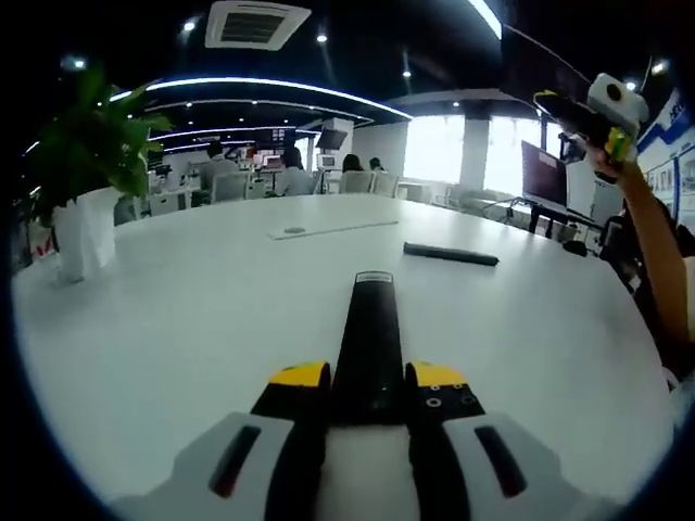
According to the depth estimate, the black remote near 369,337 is 132 mm from the camera.
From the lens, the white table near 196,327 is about 142 mm away.
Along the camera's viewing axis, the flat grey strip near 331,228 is 436 mm out.
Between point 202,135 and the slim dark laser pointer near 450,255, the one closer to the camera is the slim dark laser pointer near 450,255.
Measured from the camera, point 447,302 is 207 mm away.
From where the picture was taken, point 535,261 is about 342 mm away.
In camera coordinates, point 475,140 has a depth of 3785 mm.
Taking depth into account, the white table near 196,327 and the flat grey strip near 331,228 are 326 mm apart.
